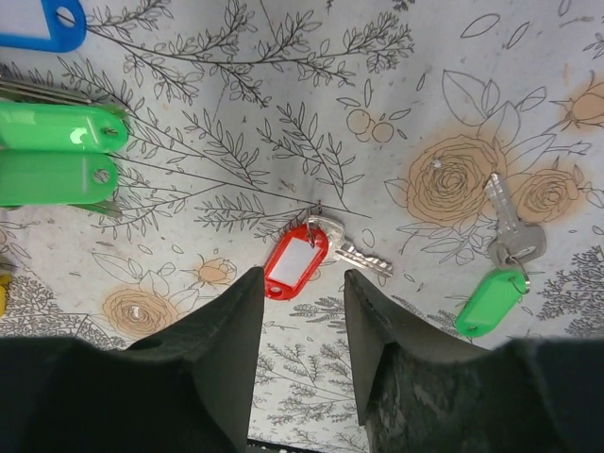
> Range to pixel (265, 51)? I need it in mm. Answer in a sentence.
Pixel (265, 51) has a depth from the camera of 125 mm.
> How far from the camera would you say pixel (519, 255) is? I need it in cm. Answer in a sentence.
From the lens, pixel (519, 255) is about 17.2 cm away.
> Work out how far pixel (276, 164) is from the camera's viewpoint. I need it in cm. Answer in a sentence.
The camera is separated from pixel (276, 164) by 14.9 cm.
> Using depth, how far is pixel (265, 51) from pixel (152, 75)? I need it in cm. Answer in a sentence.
Going straight from pixel (265, 51) to pixel (152, 75) covers 4.2 cm.
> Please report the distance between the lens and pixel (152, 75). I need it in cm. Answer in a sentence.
The estimated depth of pixel (152, 75) from the camera is 13.0 cm.
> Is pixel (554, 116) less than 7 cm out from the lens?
no
